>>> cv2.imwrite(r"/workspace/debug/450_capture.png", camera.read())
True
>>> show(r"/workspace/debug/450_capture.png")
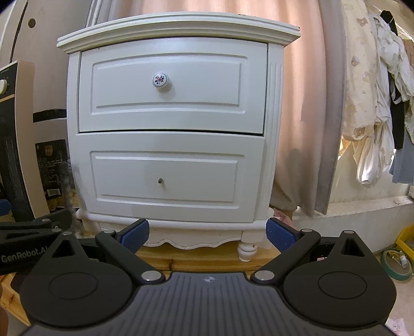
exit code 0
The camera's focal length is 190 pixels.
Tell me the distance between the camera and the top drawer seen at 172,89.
33.7 centimetres from the camera.
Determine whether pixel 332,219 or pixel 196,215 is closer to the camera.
Going with pixel 196,215.
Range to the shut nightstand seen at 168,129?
The depth is 36.4 centimetres.
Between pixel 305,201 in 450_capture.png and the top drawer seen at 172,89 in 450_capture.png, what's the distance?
About 87.8 centimetres.
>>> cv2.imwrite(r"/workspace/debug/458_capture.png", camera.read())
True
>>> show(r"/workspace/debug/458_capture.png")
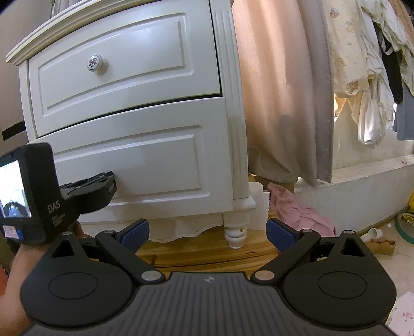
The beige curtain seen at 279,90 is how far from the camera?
It's 74.4 centimetres away.
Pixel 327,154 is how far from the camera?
Roughly 80.4 centimetres.
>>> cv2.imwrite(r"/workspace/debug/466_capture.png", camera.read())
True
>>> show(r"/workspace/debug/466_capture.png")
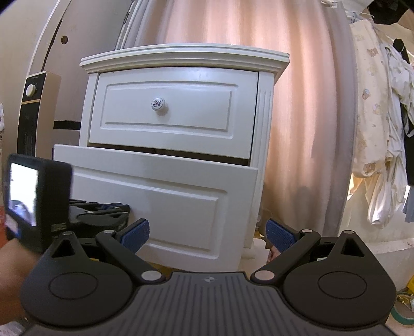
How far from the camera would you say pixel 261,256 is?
Pixel 261,256 sits about 45.9 centimetres away.
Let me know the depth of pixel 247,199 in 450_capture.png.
It's about 40.2 centimetres away.
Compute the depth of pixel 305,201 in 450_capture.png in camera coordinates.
Approximately 92.1 centimetres.
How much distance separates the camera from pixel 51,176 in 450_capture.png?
It's about 49.1 centimetres away.
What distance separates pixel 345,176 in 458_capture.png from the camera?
About 93.4 centimetres from the camera.
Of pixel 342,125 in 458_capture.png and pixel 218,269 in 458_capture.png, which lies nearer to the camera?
That would be pixel 218,269 in 458_capture.png.
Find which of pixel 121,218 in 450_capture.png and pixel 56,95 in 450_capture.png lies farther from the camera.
Pixel 56,95 in 450_capture.png is the farther one.
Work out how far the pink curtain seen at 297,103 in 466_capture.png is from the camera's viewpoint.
It's 80.5 centimetres away.
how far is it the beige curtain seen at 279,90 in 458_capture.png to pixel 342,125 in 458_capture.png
They're about 50.6 centimetres apart.
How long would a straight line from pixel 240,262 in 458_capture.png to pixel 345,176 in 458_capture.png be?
Best guess: 93.5 centimetres.
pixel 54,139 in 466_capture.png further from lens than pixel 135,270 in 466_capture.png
yes
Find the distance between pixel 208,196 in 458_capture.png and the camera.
Roughly 34.9 centimetres.
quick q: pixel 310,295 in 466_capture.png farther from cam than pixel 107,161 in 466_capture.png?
no
